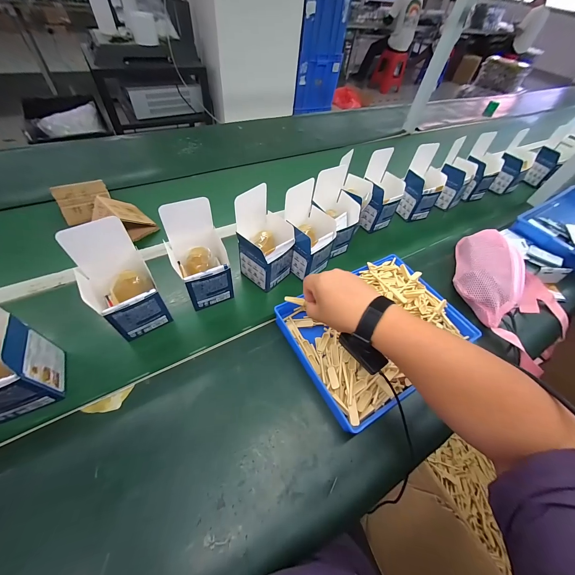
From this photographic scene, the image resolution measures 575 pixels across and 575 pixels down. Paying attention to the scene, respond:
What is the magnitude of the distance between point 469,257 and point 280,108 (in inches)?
85.50

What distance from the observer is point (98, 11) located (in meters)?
1.552

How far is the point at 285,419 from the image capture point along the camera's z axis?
0.388 meters

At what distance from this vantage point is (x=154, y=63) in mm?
1631

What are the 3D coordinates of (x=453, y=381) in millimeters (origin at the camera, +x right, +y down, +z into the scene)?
(185, 105, 277)

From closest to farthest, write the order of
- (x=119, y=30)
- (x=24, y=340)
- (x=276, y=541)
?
(x=276, y=541) → (x=24, y=340) → (x=119, y=30)

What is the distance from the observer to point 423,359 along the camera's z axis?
0.952ft

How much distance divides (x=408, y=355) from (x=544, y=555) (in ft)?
0.556

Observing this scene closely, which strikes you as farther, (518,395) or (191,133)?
(191,133)

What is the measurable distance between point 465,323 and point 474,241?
0.878 ft

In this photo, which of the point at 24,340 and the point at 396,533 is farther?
the point at 396,533

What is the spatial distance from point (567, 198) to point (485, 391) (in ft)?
3.441

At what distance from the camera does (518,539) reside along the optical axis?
20.4 cm

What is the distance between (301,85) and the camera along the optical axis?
2.069 metres

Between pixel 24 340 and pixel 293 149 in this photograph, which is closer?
pixel 24 340

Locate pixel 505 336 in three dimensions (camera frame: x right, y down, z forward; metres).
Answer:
(0.426, 0.096, 0.485)

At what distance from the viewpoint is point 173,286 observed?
1.859 feet

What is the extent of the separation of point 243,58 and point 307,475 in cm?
242.5

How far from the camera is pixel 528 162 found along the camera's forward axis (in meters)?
0.849

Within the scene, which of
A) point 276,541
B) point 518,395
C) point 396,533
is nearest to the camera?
point 518,395

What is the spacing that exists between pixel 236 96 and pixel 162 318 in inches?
85.25

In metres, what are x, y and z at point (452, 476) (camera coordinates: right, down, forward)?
(0.408, 0.468, 0.614)

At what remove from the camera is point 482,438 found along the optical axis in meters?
0.266
